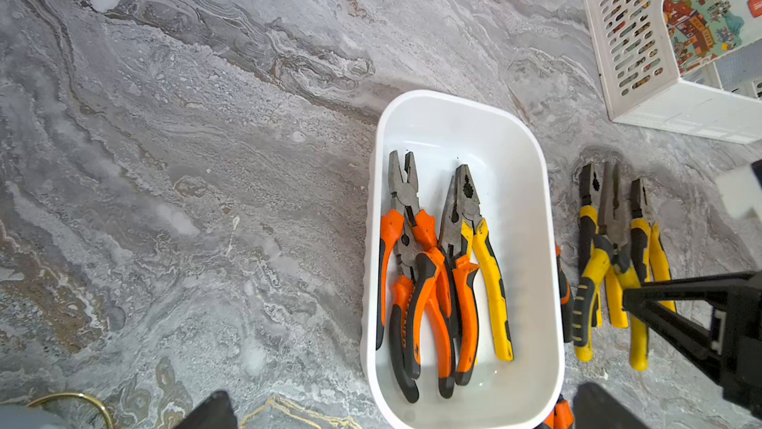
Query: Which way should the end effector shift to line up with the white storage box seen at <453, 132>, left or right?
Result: I'd say right.
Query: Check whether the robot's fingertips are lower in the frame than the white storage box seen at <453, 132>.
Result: Yes.
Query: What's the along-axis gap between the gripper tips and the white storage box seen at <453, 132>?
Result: The white storage box seen at <453, 132>: 10.4 inches.
